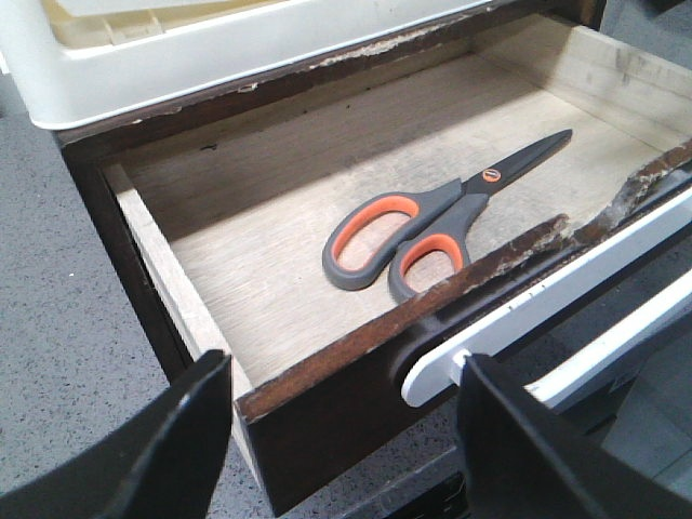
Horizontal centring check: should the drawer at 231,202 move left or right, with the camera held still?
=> right
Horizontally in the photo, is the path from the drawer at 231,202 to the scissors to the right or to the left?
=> right
